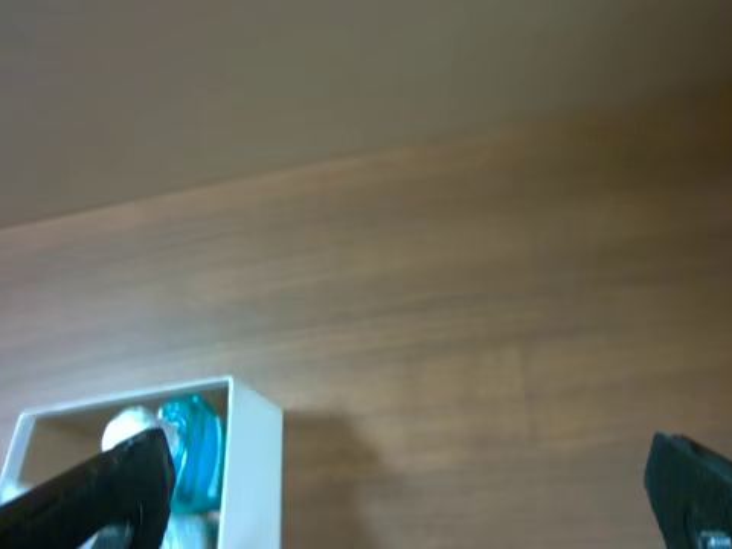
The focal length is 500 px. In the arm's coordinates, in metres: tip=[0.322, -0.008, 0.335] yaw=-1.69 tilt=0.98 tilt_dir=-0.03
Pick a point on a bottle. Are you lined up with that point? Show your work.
Bottle: pixel (188, 420)
Where the gripper would land if it went straight down: (481, 545)
Error right in the image ≈ -0.193 m
Error up in the image ≈ 0.070 m
Image right, in the arm's axes = (cos(yaw), sin(yaw)) = (cos(-1.69), sin(-1.69)) = (-0.119, -0.993)
Image up, in the arm's axes = (-sin(yaw), cos(yaw)) = (0.993, -0.119)
Move = error right * image right + error up * image up = -0.193 * (-0.119, -0.993) + 0.070 * (0.993, -0.119) = (0.092, 0.183) m
Target = tip + move = (0.322, -0.008) + (0.092, 0.183) = (0.414, 0.175) m
Length of the move = sqrt(0.092^2 + 0.183^2) = 0.205 m
Lined up (within 0.02 m)? 0.205 >= 0.02, so no
